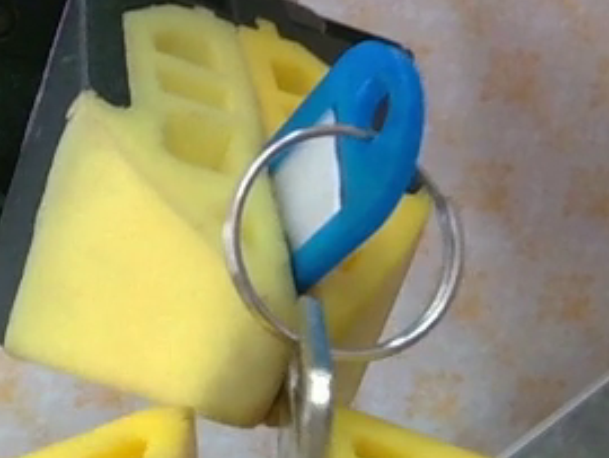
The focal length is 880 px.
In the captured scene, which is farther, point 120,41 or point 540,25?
point 540,25

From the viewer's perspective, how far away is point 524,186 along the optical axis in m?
0.765

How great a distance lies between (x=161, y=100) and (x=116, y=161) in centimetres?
1.3

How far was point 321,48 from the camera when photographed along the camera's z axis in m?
0.144

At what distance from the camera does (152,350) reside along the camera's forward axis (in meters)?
0.098

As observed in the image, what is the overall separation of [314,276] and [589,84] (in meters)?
0.710

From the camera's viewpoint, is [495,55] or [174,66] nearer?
[174,66]

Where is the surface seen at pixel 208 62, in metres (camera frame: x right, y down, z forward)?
(-0.014, -0.024, 0.124)

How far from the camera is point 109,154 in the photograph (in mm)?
100

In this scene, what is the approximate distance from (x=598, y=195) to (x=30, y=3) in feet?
2.292

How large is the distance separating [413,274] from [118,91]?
0.676 metres

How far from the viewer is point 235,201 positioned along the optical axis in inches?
3.86

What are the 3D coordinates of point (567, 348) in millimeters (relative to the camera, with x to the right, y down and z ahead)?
(227, 101, 802)

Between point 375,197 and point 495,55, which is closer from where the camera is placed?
point 375,197

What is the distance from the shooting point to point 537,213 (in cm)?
77.2

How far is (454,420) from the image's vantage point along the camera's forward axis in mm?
804

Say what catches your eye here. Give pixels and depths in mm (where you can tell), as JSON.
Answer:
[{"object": "metal ring", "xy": [449, 260]}, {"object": "blue tag", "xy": [346, 145], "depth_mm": 95}]

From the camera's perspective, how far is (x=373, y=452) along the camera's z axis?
0.085 m
